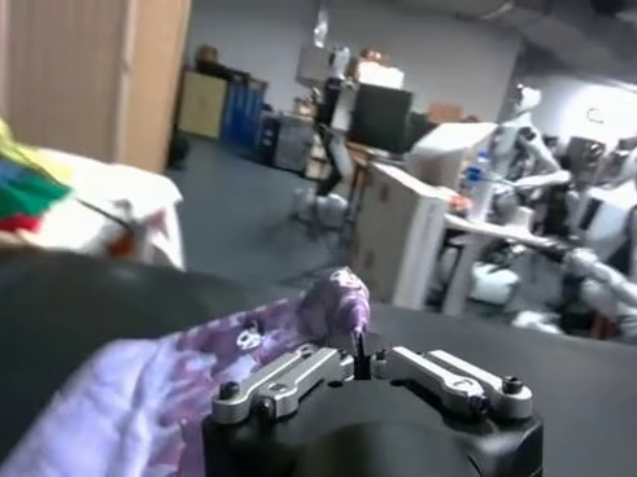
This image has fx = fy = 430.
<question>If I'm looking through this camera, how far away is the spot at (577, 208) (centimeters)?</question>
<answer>202.8 centimeters</answer>
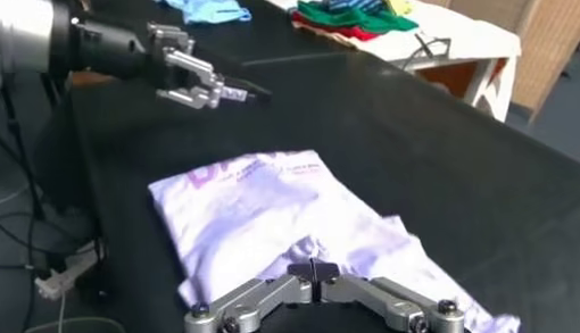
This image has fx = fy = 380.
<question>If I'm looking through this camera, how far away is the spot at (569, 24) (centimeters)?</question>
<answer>208.6 centimeters</answer>
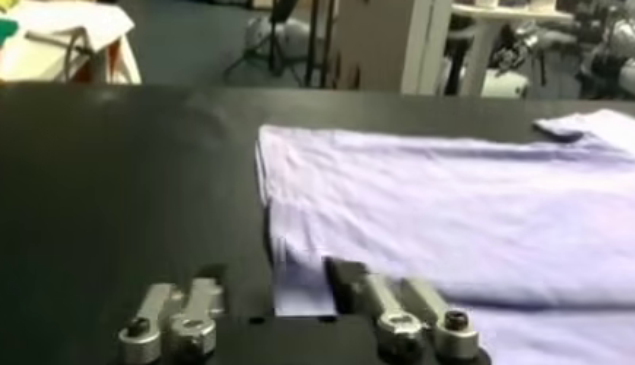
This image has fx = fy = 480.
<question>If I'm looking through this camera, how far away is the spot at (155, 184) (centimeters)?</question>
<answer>37.2 centimeters</answer>
